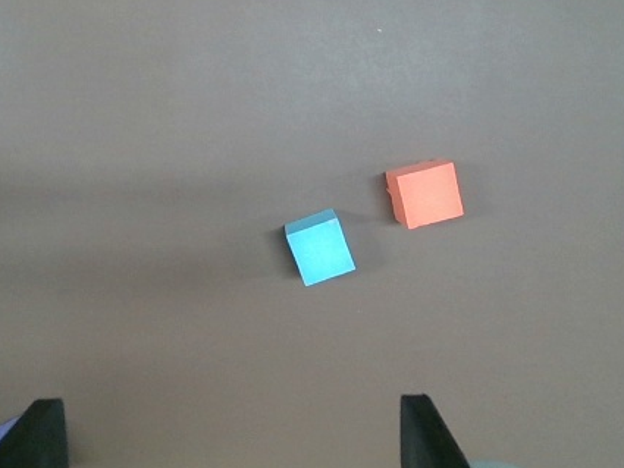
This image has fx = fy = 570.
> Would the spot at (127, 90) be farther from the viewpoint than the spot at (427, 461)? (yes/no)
Yes.
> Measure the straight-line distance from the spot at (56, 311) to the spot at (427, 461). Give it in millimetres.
638
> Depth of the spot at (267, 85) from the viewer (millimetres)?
628
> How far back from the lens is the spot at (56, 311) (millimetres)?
670
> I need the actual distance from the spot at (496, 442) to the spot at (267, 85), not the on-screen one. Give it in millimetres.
525
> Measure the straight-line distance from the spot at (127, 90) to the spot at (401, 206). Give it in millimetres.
332
